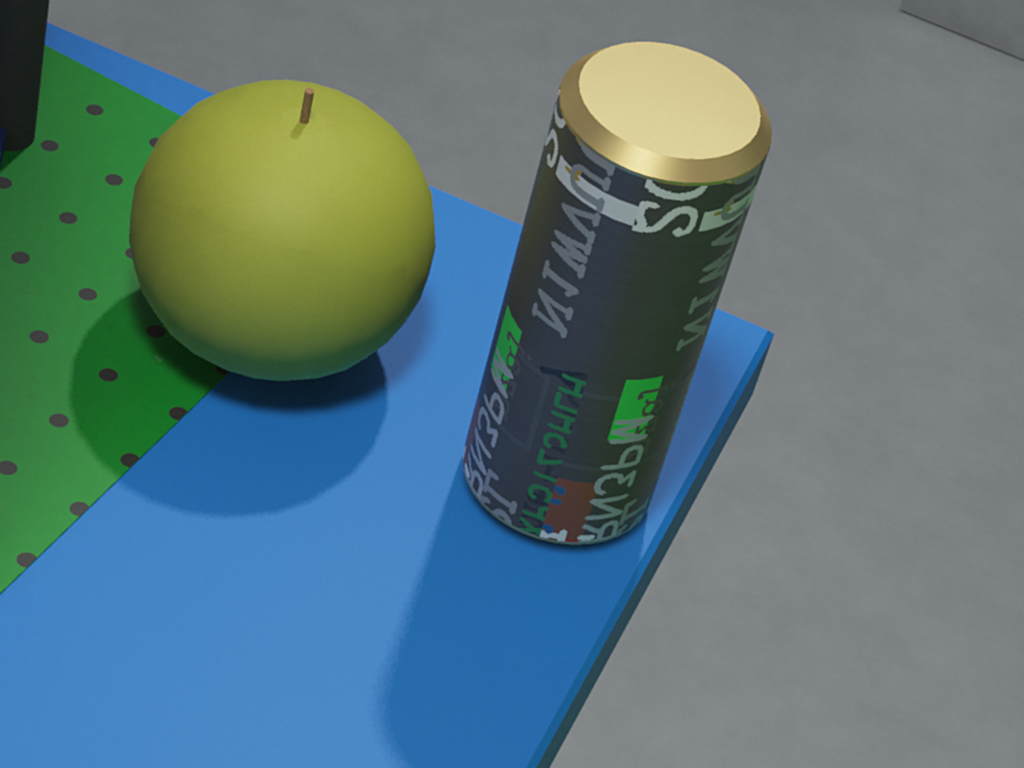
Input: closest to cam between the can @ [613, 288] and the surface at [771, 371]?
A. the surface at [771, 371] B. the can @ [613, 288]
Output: B. the can @ [613, 288]
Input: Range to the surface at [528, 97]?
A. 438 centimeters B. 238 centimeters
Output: B. 238 centimeters
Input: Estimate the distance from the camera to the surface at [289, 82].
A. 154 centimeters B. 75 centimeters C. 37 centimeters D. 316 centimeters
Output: B. 75 centimeters
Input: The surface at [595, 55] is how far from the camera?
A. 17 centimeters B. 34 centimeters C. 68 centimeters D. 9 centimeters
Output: C. 68 centimeters
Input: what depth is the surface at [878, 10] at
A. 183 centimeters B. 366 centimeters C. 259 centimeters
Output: C. 259 centimeters
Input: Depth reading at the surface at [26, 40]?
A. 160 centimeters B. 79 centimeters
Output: B. 79 centimeters
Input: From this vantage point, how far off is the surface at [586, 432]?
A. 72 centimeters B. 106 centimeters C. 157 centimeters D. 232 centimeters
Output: A. 72 centimeters
